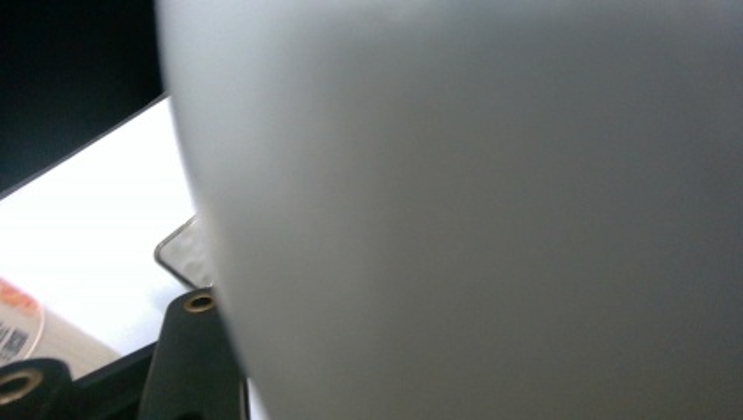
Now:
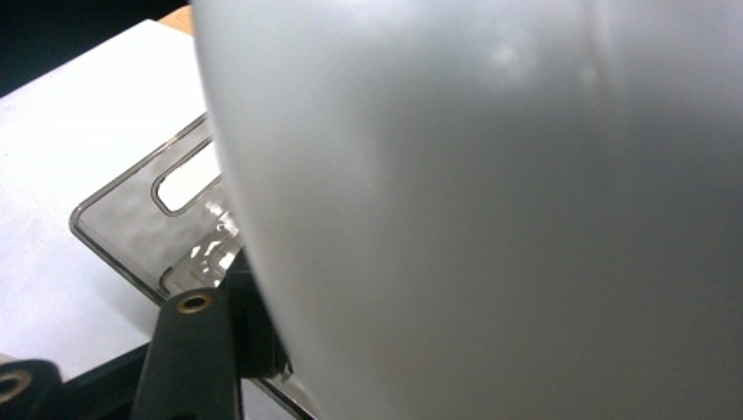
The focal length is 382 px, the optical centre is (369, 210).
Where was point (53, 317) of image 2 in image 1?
[125, 324]
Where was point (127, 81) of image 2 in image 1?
[165, 142]
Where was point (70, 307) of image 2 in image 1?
[137, 317]
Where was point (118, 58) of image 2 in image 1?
[157, 123]
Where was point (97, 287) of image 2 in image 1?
[155, 303]
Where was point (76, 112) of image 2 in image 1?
[128, 169]
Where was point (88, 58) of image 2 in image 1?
[134, 124]
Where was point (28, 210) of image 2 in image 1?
[99, 246]
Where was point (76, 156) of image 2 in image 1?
[131, 204]
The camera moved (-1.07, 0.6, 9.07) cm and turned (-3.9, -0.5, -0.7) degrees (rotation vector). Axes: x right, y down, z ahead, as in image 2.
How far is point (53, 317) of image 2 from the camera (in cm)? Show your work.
In image 1: (125, 324)
Lens distortion: small
Corrected for the turn = (125, 324) rotated by (3.9, 0.5, 0.7) degrees = (133, 293)
Parallax in x = 133 - 53 = 80 px
Pixels from centre = 133 - 369 = -236 px
Depth = (focal length × move right - pixels from centre × move ahead) / parallax = (382 × (-1.07) - (-236) × 9.07) / 80 = (-408.74 - (-2140.52)) / 80 = 1731.78 / 80 = 21.6 cm
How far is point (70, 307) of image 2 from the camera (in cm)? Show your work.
In image 1: (137, 317)
Lens distortion: small
Corrected for the turn = (137, 317) rotated by (3.9, 0.5, 0.7) degrees = (144, 286)
Parallax in x = 144 - 70 = 74 px
Pixels from centre = 144 - 369 = -225 px
Depth = (focal length × move right - pixels from centre × move ahead) / parallax = (382 × (-1.07) - (-225) × 9.07) / 74 = (-408.74 - (-2040.75)) / 74 = 1632.01 / 74 = 22.1 cm
